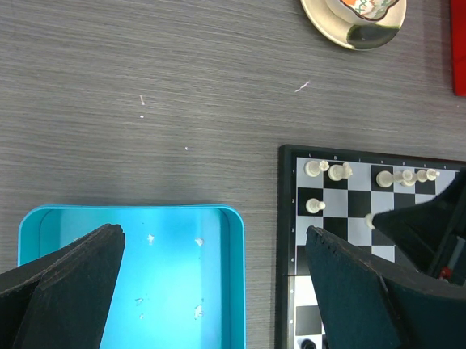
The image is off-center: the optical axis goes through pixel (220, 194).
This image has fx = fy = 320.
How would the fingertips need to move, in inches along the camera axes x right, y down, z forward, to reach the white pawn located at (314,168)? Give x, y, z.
(4.2, -1.9, 7.8)
